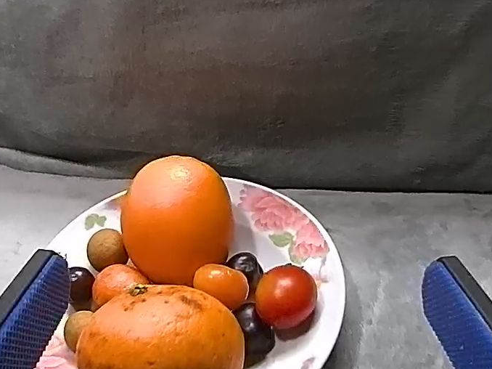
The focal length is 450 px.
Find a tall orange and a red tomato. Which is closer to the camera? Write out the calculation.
Tall orange: pixel (176, 221), depth: about 22.8 cm
Red tomato: pixel (287, 297), depth: about 20.0 cm
Depths: 20.0 < 22.8
Closer: red tomato
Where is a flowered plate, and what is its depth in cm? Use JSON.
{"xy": [298, 234], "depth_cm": 25.7}
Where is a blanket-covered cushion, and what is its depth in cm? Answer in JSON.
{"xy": [276, 38], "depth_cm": 26.7}
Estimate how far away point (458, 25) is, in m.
0.24
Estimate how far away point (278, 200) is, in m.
0.28
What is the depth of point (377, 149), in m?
0.30
